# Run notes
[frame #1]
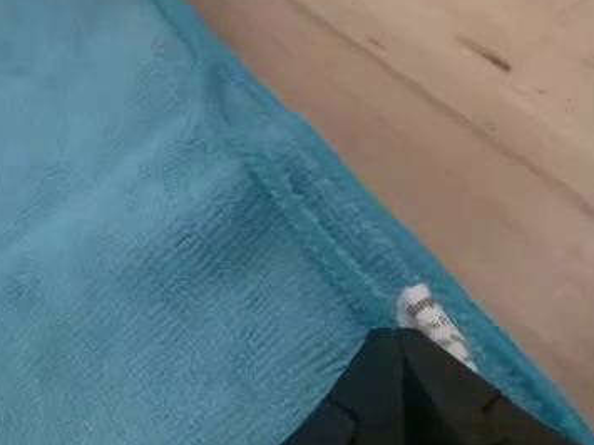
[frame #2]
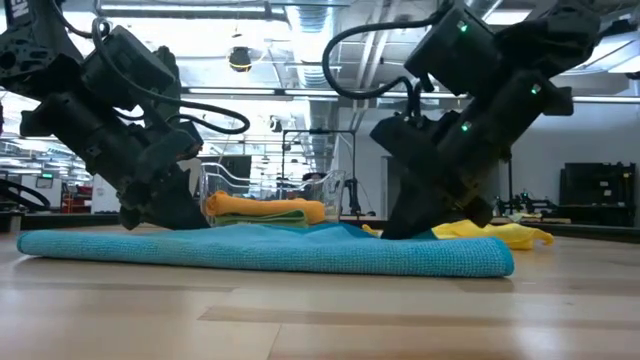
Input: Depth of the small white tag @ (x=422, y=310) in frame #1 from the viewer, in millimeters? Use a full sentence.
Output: The z-distance from the camera to the small white tag @ (x=422, y=310) in frame #1 is 110 mm.
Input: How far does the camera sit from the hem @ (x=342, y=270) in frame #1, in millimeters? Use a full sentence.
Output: The scene depth at the hem @ (x=342, y=270) in frame #1 is 123 mm.
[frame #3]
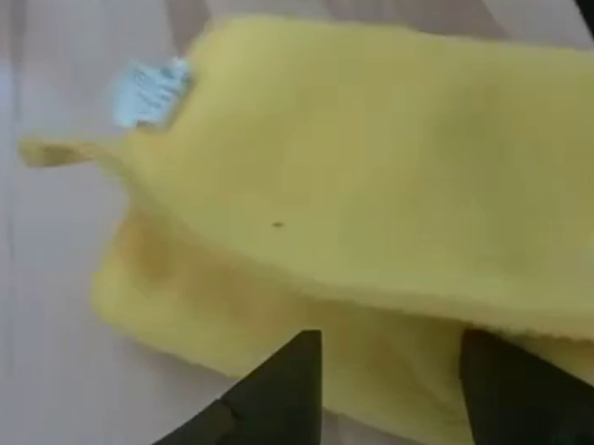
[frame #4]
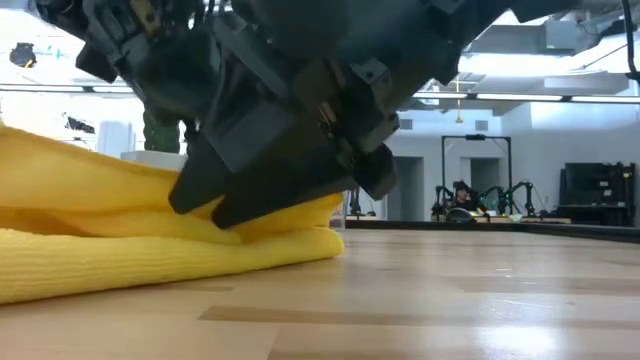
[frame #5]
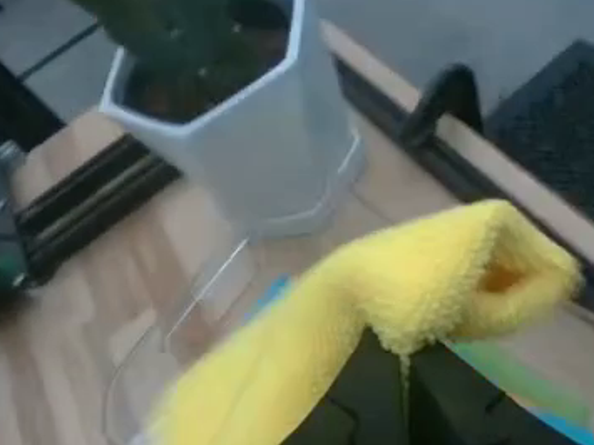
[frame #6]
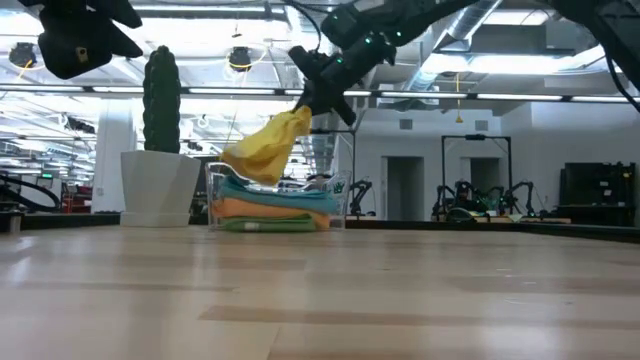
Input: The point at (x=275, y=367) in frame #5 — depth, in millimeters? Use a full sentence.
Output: In camera coordinates, the point at (x=275, y=367) in frame #5 has a depth of 110 mm.
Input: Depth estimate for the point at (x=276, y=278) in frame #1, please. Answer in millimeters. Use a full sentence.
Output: The point at (x=276, y=278) in frame #1 is at a depth of 129 mm.
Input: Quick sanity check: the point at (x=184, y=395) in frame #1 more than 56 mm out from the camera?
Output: Yes.
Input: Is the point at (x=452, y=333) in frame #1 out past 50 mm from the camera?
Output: Yes.
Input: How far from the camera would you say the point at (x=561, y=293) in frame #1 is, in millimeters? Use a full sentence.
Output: The point at (x=561, y=293) in frame #1 lies at roughly 103 mm from the camera.
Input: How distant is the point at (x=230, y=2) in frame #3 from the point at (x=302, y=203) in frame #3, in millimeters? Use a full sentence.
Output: Between the point at (x=302, y=203) in frame #3 and the point at (x=230, y=2) in frame #3, the distance is 125 mm.
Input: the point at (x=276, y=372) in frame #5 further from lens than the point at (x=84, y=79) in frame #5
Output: No.
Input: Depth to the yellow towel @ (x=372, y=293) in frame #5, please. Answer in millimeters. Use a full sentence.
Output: The camera is separated from the yellow towel @ (x=372, y=293) in frame #5 by 99 mm.
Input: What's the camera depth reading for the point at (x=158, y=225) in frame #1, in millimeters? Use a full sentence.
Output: The point at (x=158, y=225) in frame #1 lies at roughly 145 mm from the camera.
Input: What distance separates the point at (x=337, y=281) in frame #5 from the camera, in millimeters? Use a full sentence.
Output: In camera coordinates, the point at (x=337, y=281) in frame #5 has a depth of 108 mm.
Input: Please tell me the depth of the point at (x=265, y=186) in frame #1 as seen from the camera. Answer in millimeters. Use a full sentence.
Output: Looking through the camera, the point at (x=265, y=186) in frame #1 is about 138 mm away.
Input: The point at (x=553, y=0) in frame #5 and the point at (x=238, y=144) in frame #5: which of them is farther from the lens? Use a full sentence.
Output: For the point at (x=553, y=0) in frame #5 versus the point at (x=238, y=144) in frame #5, the deeper object is the point at (x=553, y=0) in frame #5.
